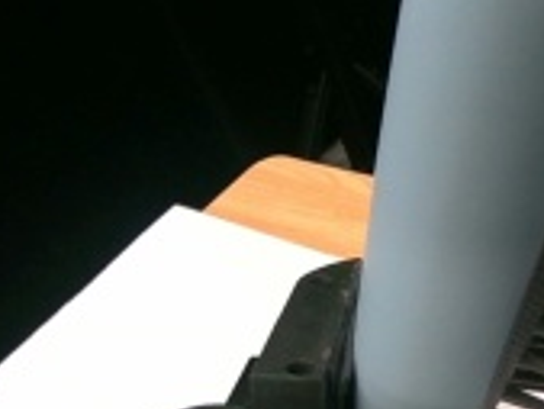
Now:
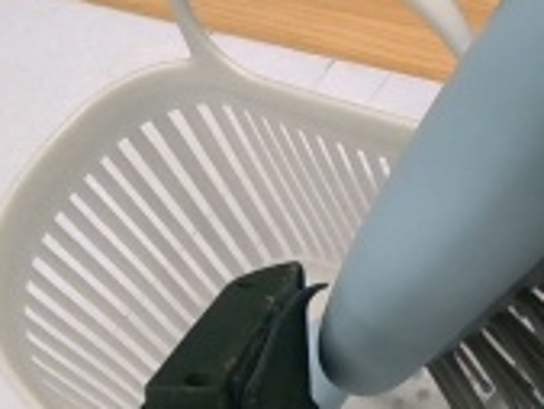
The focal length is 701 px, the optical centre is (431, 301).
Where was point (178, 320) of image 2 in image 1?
out of view
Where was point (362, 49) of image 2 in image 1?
hidden
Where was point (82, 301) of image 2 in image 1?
out of view
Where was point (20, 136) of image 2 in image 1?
[208, 342]
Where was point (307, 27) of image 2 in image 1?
hidden
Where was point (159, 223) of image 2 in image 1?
out of view
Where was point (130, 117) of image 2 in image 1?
hidden
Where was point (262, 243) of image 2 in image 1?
out of view
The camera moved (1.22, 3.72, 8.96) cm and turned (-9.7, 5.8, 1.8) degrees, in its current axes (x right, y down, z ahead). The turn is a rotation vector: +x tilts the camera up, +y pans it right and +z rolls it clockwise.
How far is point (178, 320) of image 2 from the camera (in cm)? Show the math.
Match in image 1: out of view, so can't triangulate
Depth by eye: about 22.1 cm
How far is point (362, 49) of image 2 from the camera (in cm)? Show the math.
Match in image 1: hidden, so can't triangulate
Depth by eye: about 35.3 cm
